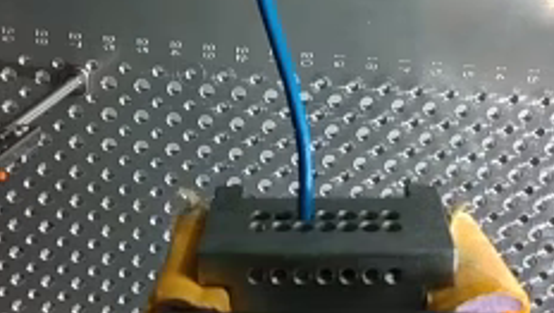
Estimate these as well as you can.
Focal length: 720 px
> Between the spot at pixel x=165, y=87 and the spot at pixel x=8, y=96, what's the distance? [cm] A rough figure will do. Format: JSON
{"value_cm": 10}
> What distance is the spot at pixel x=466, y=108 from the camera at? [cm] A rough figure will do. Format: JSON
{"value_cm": 45}
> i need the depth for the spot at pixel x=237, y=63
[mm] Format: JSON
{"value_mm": 441}
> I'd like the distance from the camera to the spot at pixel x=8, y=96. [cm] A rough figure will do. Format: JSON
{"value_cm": 45}
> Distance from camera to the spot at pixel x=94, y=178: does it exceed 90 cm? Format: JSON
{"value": false}
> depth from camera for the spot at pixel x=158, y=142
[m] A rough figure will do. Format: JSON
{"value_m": 0.46}
